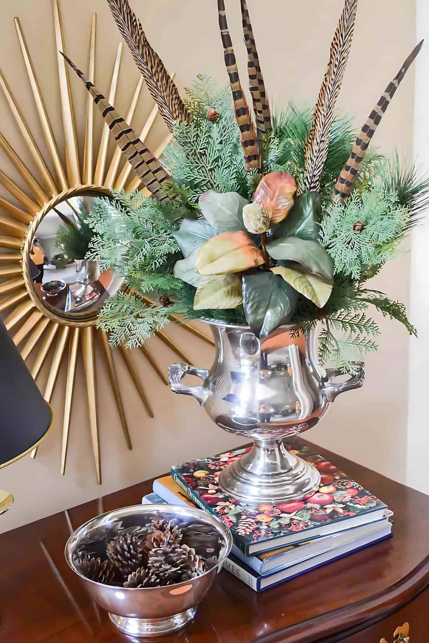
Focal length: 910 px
Any idea how wide the silver champagne bucket is, in centimetres? Just the number.
Answer:
26.3
I'm wondering whether the stack of book at column 281, row 523 is less wide than 10 centimetres.
Answer:
No
Whats the length of the blue book at column 282, row 553
(in centimetres) Just the number.
Answer:
33.7
Between the pheasant feather at column 370, row 131 and the silver champagne bucket at column 265, row 406, what's the distance, in centimetres? Just the number.
Answer:
39.2
